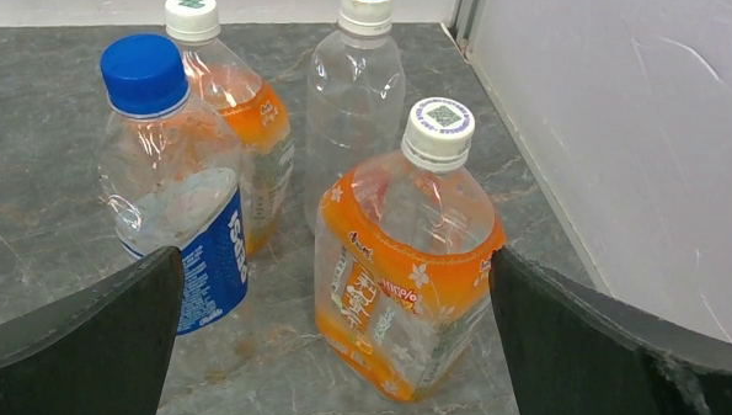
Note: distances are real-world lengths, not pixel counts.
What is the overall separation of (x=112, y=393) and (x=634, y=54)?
1.529 ft

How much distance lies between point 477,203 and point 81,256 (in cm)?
30.9

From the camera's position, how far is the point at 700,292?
396 mm

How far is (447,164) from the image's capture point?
0.777 feet

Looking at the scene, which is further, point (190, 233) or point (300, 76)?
point (300, 76)

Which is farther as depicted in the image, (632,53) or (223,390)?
(632,53)

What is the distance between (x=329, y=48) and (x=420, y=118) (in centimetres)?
11.2

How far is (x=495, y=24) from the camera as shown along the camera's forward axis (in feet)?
2.206

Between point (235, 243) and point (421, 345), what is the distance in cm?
11.2

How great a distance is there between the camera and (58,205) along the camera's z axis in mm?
431

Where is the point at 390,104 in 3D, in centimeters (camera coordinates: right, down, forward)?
(1.5, -6.5, 33.2)

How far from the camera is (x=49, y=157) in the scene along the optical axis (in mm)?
467

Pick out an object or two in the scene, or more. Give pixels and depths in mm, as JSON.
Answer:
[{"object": "orange bottle", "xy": [401, 255], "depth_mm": 255}]

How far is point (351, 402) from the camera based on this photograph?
1.155 feet

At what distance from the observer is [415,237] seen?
0.254m

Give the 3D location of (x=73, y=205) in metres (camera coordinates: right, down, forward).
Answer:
(-0.246, -0.002, 0.433)

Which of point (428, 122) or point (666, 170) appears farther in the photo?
point (666, 170)

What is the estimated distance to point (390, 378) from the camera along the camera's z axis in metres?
0.329
